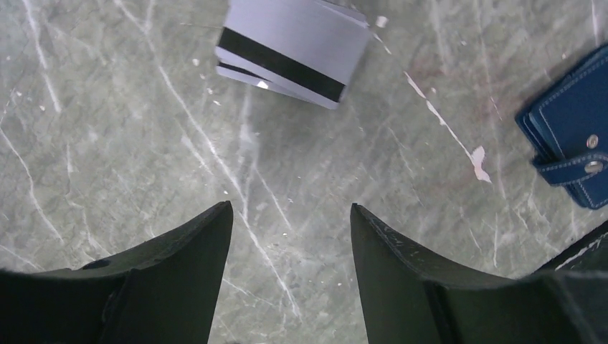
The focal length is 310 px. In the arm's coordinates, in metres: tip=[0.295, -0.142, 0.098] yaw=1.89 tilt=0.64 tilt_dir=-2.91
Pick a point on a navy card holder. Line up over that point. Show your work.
Navy card holder: at (562, 122)
Going straight down, the gripper lands at: (288, 168)
Gap right in the image ≈ 0.196 m
Gap up in the image ≈ 0.037 m
Image right, in the arm's axes = (cos(yaw), sin(yaw)) = (cos(1.89), sin(1.89)) = (-0.314, 0.949)
Image up, in the arm's axes = (-sin(yaw), cos(yaw)) = (-0.949, -0.314)
Move = gap right · image right + gap up · image up = 0.196 · (-0.314, 0.949) + 0.037 · (-0.949, -0.314) = (-0.097, 0.174) m
Goal = tip + move = (0.295, -0.142) + (-0.097, 0.174) = (0.198, 0.032) m
Length of the move = √((-0.097)² + 0.174²) = 0.199 m
Lined up to begin with (within 0.02 m)? 0.199 ≥ 0.02, so no
